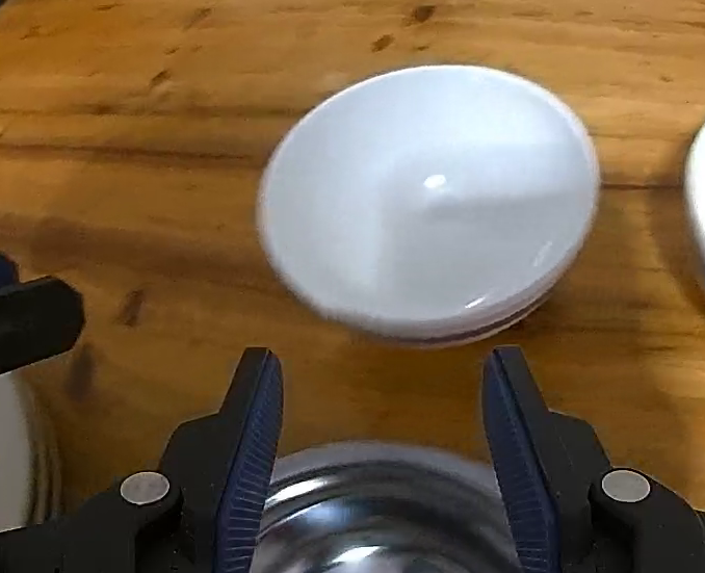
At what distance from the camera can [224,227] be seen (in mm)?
294

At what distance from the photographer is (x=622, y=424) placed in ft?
0.678

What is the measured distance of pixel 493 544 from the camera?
17.4 cm

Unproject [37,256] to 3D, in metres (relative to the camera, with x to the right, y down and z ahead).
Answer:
(-0.167, -0.012, 0.311)

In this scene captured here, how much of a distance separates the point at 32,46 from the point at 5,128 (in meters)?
0.102

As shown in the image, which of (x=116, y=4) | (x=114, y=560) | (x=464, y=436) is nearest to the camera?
(x=114, y=560)

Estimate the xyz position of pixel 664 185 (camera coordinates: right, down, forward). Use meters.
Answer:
(0.137, -0.041, 0.254)

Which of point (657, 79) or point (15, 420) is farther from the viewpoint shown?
point (657, 79)

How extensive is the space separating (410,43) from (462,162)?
144mm

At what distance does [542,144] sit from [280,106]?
0.167m

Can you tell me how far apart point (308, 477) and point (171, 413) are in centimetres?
8.8

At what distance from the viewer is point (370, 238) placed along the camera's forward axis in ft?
0.745

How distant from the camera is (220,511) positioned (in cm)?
8.0

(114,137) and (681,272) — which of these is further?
(114,137)

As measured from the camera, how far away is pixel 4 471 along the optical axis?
0.691 ft

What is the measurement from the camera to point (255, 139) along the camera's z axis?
323 millimetres

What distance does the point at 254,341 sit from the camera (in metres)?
0.258
